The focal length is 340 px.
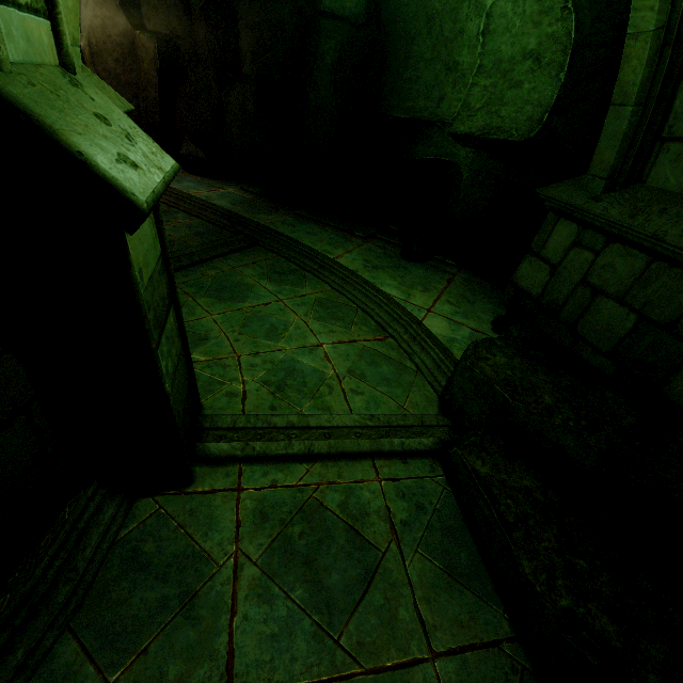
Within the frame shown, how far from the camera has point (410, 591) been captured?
7.83 ft

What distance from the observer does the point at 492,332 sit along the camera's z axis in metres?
5.26

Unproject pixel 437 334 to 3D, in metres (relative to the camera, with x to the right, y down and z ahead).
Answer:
(1.36, -0.10, 4.86)

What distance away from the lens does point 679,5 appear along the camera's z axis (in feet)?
11.2

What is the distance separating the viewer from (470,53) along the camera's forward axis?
4.77m

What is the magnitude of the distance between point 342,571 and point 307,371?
6.94 ft

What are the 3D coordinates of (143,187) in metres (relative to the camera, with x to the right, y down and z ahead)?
(-0.88, -0.69, 1.52)

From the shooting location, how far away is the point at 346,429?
3.42m

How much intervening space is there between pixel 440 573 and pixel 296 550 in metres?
1.08

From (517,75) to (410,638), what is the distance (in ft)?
20.7

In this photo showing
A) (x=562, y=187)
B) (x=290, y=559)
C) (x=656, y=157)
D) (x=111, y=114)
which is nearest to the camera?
(x=111, y=114)

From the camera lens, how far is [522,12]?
4086 mm

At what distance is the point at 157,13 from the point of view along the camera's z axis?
335 inches

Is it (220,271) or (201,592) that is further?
(220,271)

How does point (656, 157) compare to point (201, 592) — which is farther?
point (656, 157)

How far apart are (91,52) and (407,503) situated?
1227 centimetres

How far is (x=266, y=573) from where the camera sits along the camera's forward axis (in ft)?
7.55

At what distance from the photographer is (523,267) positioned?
230 inches

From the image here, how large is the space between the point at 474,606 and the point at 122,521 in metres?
2.53

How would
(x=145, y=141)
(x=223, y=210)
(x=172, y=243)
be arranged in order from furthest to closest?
(x=223, y=210) > (x=172, y=243) > (x=145, y=141)

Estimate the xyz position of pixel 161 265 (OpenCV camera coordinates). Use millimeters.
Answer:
(-1213, -515, 2303)

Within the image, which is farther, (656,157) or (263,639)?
(656,157)

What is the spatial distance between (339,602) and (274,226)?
661 cm
